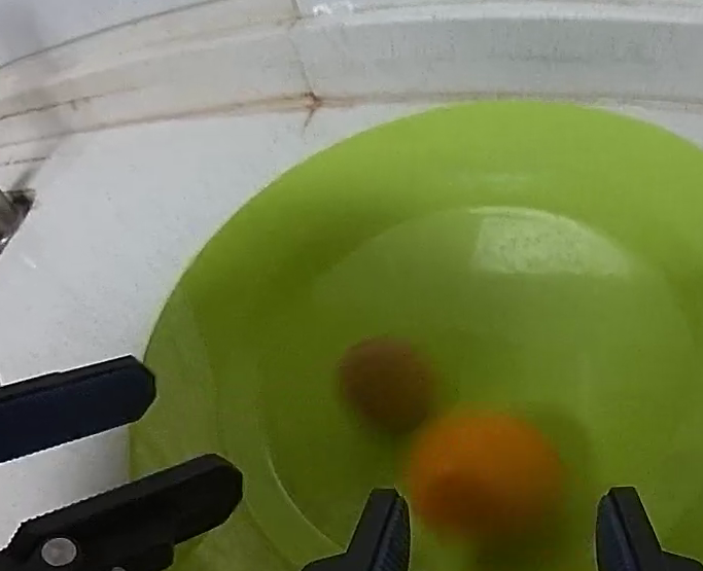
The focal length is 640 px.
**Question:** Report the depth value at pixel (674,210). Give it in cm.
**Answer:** 18.6

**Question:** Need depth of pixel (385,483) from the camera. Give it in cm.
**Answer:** 17.2

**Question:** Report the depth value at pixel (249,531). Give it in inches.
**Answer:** 6.7

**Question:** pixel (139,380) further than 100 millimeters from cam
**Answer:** yes

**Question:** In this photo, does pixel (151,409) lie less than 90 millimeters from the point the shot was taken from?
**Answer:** no

